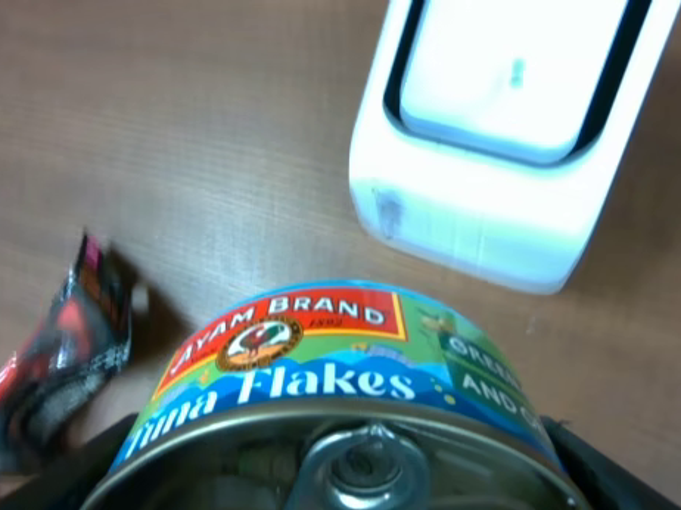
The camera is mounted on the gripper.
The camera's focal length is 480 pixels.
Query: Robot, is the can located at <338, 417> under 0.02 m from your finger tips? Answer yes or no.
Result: no
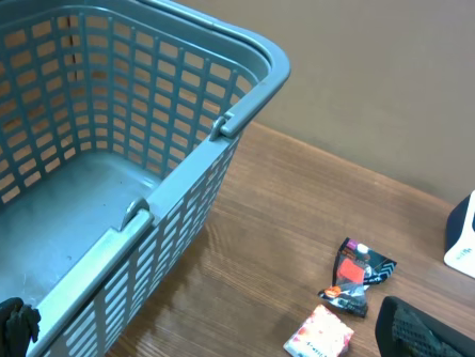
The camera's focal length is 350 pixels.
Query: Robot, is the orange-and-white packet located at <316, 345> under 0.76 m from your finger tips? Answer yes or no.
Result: yes
